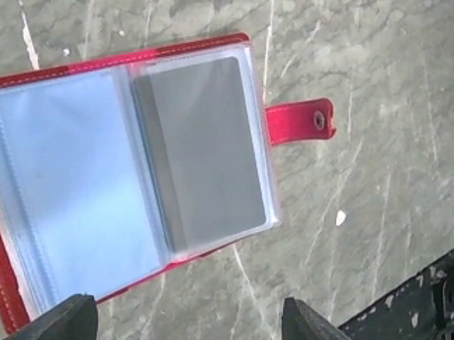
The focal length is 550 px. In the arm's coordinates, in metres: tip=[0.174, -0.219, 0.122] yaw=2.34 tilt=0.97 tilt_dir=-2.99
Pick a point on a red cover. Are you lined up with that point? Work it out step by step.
Red cover: pixel (303, 121)
Going straight down, the gripper lands at: (59, 263)
Error right in the picture ≈ 0.133 m
Error up in the picture ≈ 0.063 m
Picture right, in the arm's axes = (cos(yaw), sin(yaw)) = (cos(2.34), sin(2.34)) = (-0.696, 0.718)
Picture up, in the arm's axes = (-sin(yaw), cos(yaw)) = (-0.718, -0.696)
Move = error right * picture right + error up * picture up = 0.133 * (-0.696, 0.718) + 0.063 * (-0.718, -0.696) = (-0.138, 0.052) m
Goal = tip + move = (0.174, -0.219) + (-0.138, 0.052) = (0.036, -0.167) m
Distance to move = sqrt((-0.138)^2 + 0.052^2) = 0.147 m
Lined up (within 0.02 m)? 0.147 >= 0.02, so no
